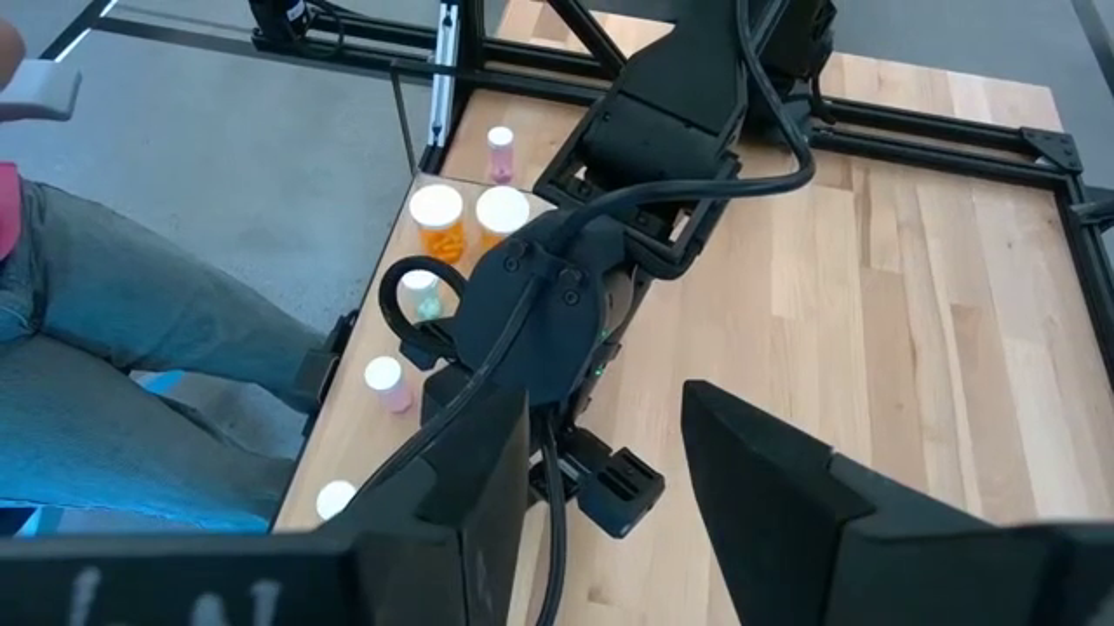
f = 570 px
the white cap at (436, 200) broader than 30 millimetres
Answer:
Yes
What is the distance between the camera and the white cap at (436, 200)?
Answer:
488 millimetres
The small bottle at (385, 379) is how far from the camera?
Answer:
414 millimetres
